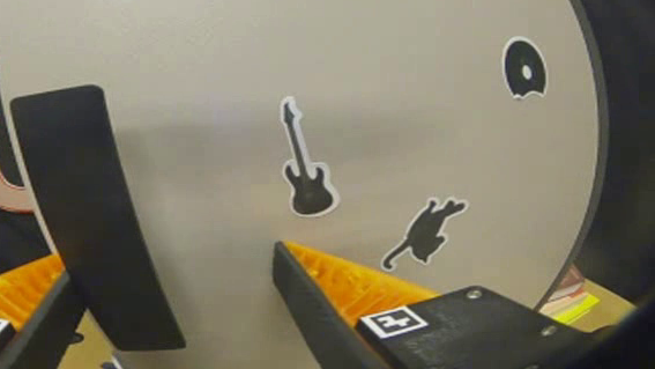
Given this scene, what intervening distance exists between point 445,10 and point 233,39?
0.129 metres

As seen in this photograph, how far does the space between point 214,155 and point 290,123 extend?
38mm

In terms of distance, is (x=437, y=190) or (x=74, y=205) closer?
(x=74, y=205)

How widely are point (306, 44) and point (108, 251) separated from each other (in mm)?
131

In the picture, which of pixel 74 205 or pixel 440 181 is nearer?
pixel 74 205

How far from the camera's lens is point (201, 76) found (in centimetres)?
14.3

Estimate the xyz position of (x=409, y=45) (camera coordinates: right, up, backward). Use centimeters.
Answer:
(4.8, 7.7, -18.1)

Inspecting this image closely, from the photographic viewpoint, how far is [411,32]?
7.13 inches

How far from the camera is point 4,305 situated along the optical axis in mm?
73

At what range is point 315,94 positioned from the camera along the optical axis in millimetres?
165

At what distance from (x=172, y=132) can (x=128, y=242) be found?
0.191 feet

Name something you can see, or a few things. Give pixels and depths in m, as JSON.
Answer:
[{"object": "door", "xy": [269, 54], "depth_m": 0.153}]

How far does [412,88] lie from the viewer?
18.6 centimetres

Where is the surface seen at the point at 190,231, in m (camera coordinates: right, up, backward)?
(-0.059, -0.025, -0.156)

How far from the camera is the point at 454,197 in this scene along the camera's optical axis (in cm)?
20.9

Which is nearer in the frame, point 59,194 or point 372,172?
point 59,194

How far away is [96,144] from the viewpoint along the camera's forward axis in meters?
0.097

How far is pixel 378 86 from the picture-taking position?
0.177m
